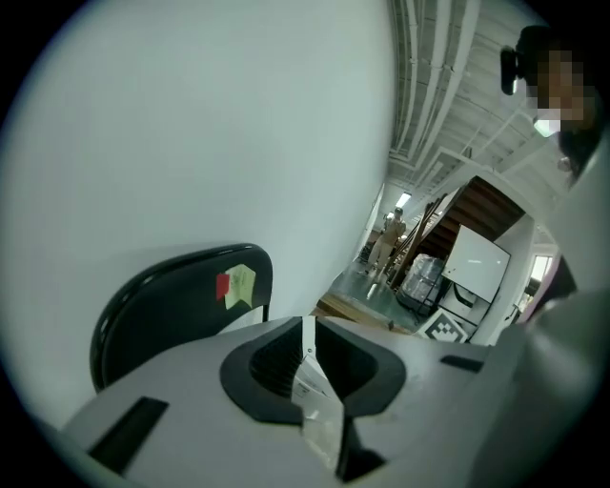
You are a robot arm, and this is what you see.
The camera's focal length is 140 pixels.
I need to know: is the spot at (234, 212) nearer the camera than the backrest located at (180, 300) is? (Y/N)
N
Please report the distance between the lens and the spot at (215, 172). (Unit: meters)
I'd estimate 0.193 m.
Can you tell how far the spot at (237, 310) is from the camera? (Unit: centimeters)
Close to 26.4 cm.
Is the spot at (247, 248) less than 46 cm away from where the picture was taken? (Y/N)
Y
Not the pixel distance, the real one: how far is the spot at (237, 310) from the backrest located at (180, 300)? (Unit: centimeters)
Around 14.5 cm, point to point.
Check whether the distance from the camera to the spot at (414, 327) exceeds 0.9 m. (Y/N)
Y
